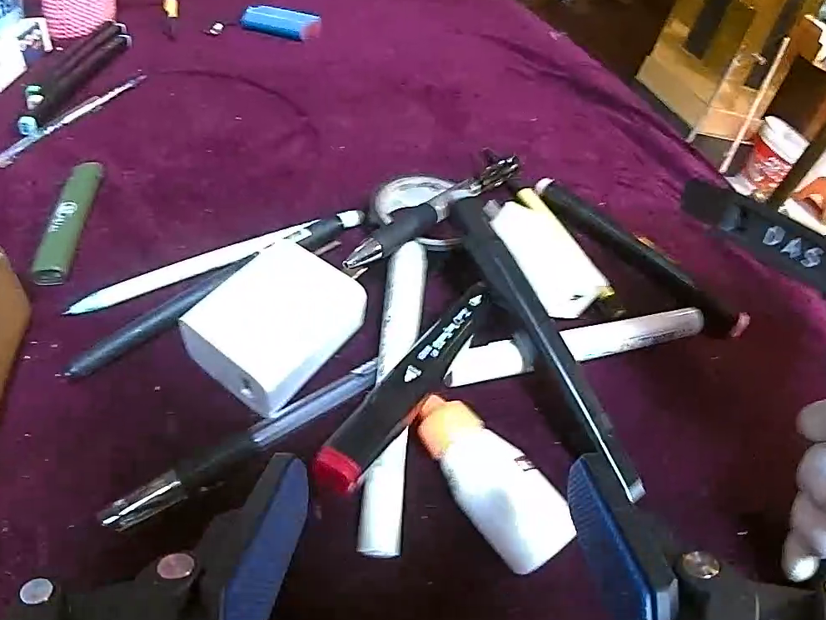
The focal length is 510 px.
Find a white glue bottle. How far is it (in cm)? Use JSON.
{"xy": [513, 504], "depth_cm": 15.7}
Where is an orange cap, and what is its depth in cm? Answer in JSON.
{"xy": [443, 422], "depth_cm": 17.8}
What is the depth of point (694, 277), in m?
0.268
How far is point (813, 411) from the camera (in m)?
0.172
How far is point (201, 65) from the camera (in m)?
0.332
